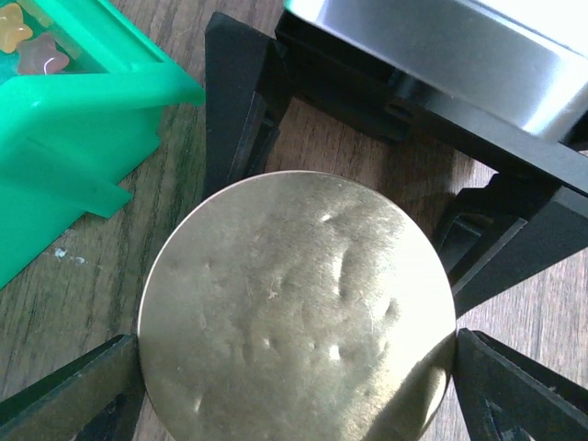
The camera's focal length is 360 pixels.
How far would I have to move to get from the tan round lid near (294, 312) to the spot at pixel (294, 198) in a straight line? (in inches)
=> 1.2
Find the distance between the tan round lid near (294, 312) and the camera. (in inches)
=> 3.6
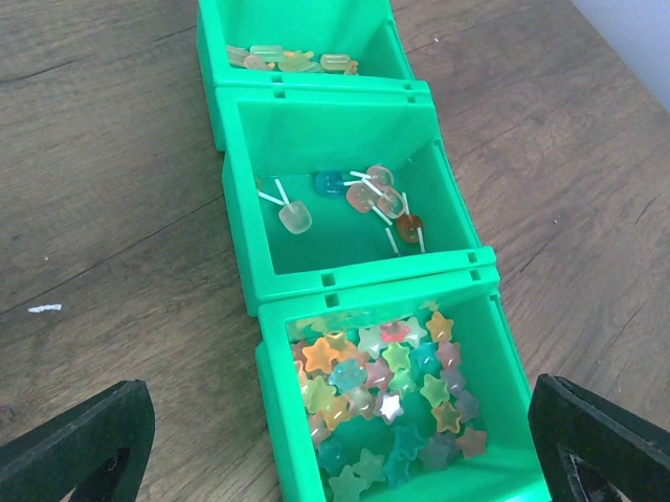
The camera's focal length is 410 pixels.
How far would I have to move to get from the green bin near (361, 280) to the spot at pixel (168, 344) in a straight line? (in inches)
=> 4.8
Find the distance between the green bin near (361, 280) and the camera. (in inches)
=> 8.0
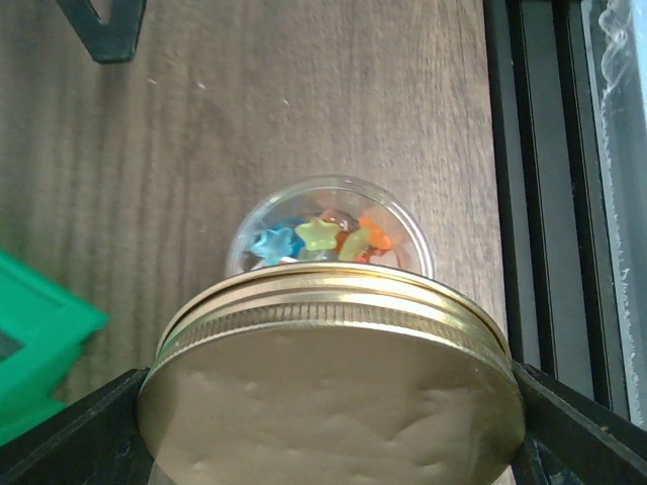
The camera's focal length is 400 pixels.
How far would I have to move to get from the gold lid near (329, 374) to the spot at pixel (523, 175) in a straight line? (in inches)
=> 8.2
Find the distance between the gold lid near (329, 374) and the camera. (in inches)
=> 2.7
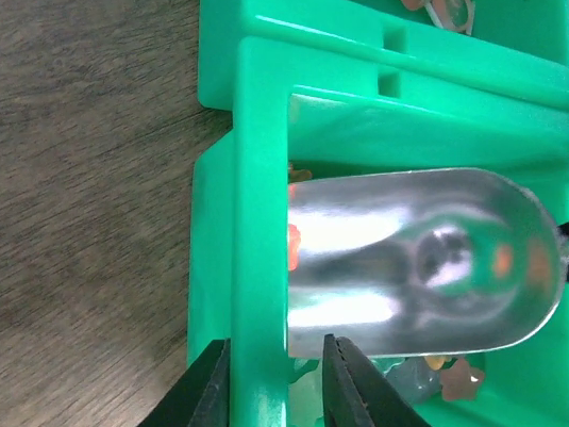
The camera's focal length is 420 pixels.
How far would I have to move to get from the tabletop near (62, 166) to the bin near (253, 166) in a straight line? (in inches)
=> 3.2
Find the distance between the bin near (253, 166) and the camera. (in inches)
=> 3.3
